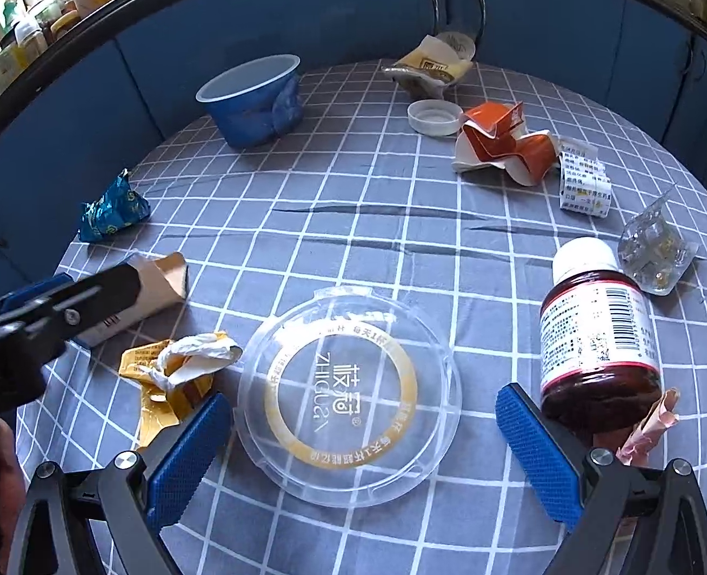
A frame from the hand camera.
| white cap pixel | column 434, row 117 |
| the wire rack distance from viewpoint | wire rack not found |
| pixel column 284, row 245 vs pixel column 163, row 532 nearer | pixel column 163, row 532 |
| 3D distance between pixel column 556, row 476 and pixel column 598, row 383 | 0.028m |
